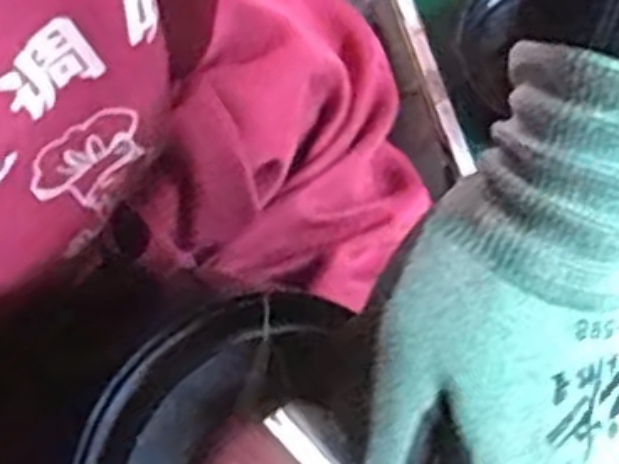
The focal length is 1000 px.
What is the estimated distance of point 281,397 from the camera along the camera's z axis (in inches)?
12.65

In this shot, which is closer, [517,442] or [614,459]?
[517,442]

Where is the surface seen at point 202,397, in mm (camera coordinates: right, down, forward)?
(-34, 53, 320)

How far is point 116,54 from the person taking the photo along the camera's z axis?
0.276m

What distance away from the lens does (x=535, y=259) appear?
247 millimetres

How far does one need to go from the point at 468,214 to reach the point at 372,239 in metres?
0.211

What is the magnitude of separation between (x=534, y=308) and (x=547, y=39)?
0.219 feet

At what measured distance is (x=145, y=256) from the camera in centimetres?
42.1

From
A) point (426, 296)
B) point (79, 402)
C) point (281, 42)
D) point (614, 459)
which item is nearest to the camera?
point (426, 296)

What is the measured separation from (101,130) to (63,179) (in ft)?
0.066

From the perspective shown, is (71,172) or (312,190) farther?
(312,190)

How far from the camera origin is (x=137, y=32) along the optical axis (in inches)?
10.73

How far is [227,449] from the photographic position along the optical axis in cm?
31.6

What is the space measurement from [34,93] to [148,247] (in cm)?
15.9

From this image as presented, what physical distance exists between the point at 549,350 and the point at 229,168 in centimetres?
19.8

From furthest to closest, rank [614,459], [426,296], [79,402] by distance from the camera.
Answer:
1. [79,402]
2. [614,459]
3. [426,296]

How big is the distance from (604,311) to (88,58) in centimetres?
15.2

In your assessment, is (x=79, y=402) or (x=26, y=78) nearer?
(x=26, y=78)

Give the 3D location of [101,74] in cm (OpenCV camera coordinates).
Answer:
(-5.5, -4.2, 28.0)

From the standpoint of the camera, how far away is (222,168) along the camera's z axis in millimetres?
417

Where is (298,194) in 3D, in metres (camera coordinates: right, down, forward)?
(-0.004, -0.017, 0.454)

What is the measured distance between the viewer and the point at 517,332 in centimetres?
24.6

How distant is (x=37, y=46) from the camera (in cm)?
26.1
